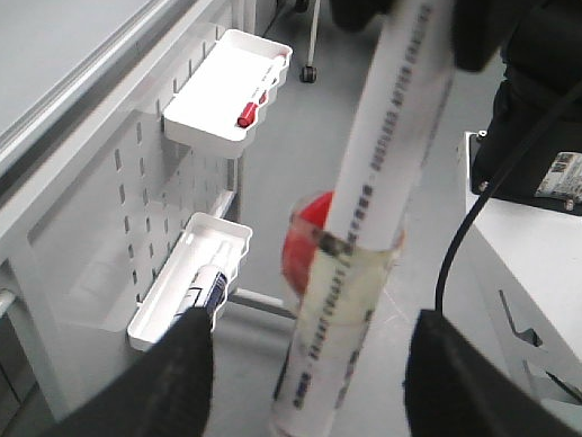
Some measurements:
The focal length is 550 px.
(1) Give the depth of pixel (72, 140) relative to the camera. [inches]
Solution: About 15.6 inches
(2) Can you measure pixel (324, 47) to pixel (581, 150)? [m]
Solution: About 1.751 metres
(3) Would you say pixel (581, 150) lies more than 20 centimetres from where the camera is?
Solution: Yes
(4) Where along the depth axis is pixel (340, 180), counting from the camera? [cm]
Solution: About 10.8 centimetres
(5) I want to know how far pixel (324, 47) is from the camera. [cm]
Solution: About 205.9 centimetres
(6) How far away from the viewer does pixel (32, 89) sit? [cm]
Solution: About 33.1 centimetres
